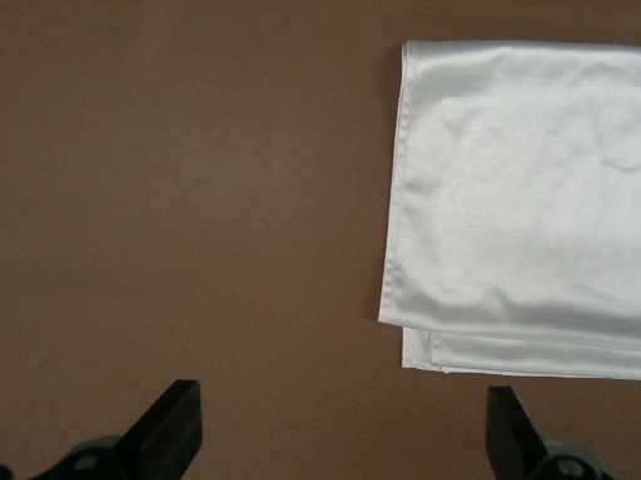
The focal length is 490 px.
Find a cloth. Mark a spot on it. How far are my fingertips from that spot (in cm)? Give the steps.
Where the fingertips would meet: at (344, 408), depth ≈ 16.4 cm
Cloth: at (582, 189), depth ≈ 52.9 cm
Forward = object depth - fingertip depth = 52.9 - 16.4 = 36.5 cm
Right of the fingertips ≈ 23.5 cm
Down from the fingertips ≈ -9.9 cm
Straight-line distance = √(forward² + right² + down²) = √(36.5² + 23.5² + (-9.9)²) = 44.5 cm
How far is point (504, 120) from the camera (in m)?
0.527
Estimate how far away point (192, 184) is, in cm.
54.7
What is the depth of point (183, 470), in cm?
13.9
